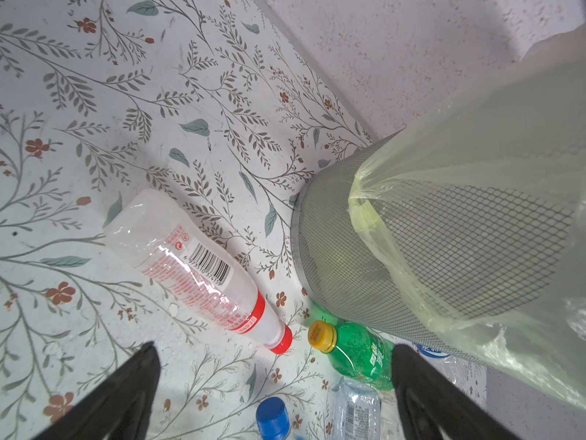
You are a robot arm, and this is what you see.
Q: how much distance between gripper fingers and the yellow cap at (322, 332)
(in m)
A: Approx. 0.203 meters.
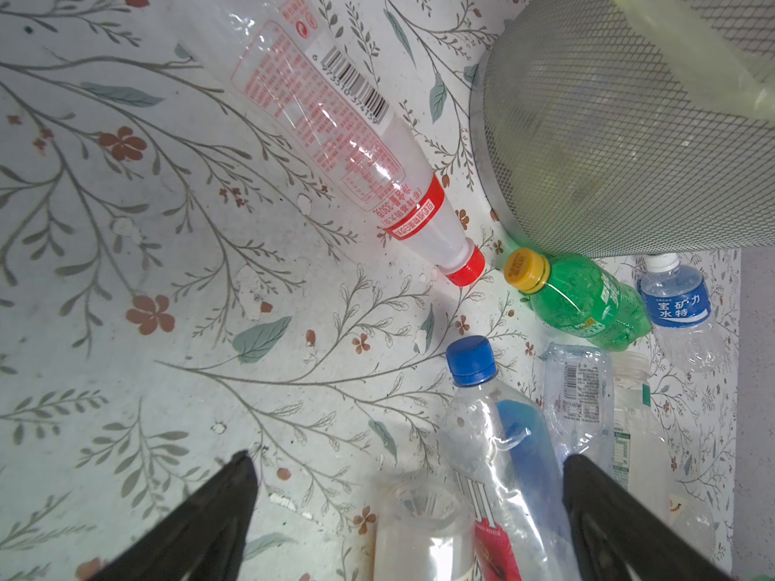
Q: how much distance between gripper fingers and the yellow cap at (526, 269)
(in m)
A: Approx. 0.179 meters.
